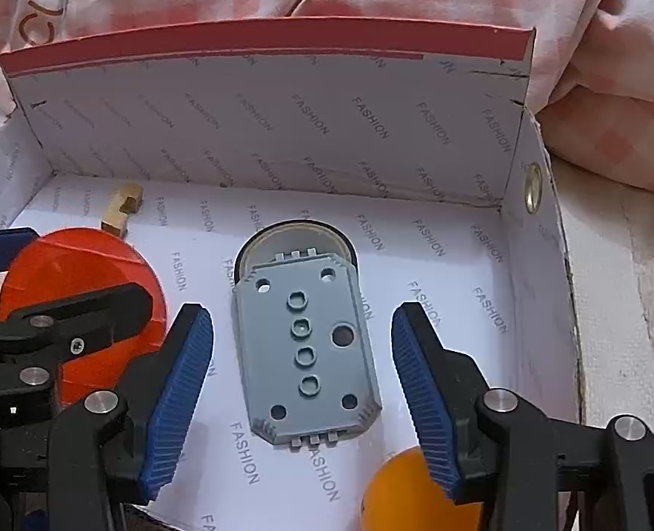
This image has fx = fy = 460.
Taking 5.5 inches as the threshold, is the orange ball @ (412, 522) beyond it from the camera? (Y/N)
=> N.
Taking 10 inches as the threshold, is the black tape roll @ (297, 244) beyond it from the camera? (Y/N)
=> N.
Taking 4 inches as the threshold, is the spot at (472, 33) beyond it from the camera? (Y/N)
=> Y.
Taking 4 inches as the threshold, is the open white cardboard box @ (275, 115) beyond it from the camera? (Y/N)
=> Y.
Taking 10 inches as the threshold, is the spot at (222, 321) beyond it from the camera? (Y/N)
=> N.
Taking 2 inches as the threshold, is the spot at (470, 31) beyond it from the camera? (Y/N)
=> Y.
